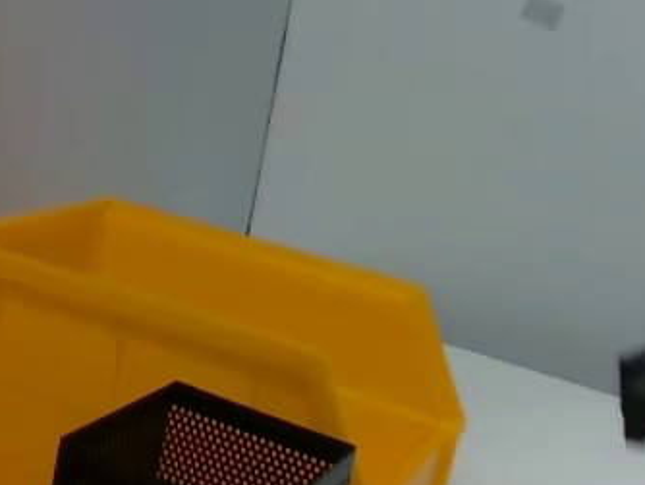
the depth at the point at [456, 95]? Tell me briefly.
From the viewpoint of this photo, the point at [456, 95] is 94.9 centimeters away.
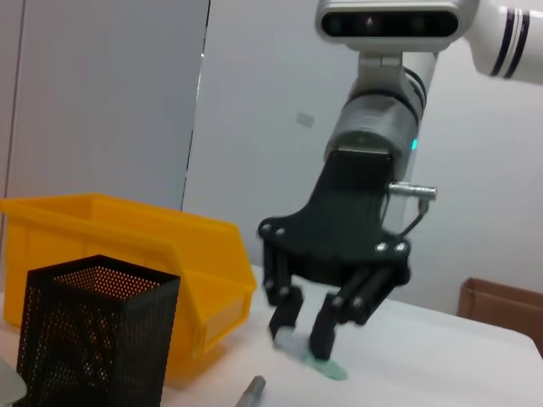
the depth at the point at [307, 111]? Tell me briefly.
From the viewpoint of this photo, the point at [307, 111] is 92.6 centimeters away.
